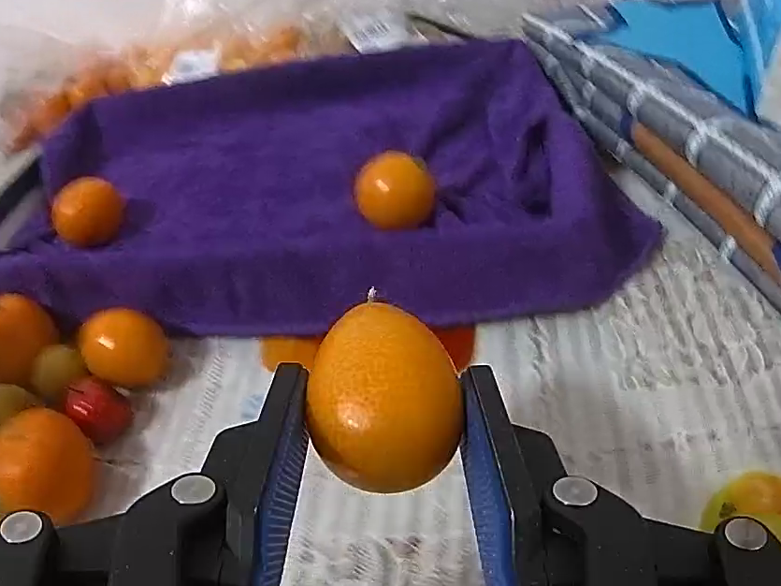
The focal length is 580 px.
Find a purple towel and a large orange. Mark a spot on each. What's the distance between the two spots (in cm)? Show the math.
Purple towel: at (277, 144), depth ≈ 35.0 cm
Large orange: at (381, 393), depth ≈ 9.9 cm
Offset across the image ≈ 10.6 cm
Depth offset = 35.0 − 9.9 = 25.1 cm
Straight-line distance = √(offset across the image² + depth offset²) = √(10.6² + 25.1²) = 27.2 cm
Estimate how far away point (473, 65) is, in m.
0.346
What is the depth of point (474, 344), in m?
0.204
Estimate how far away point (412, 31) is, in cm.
40.2
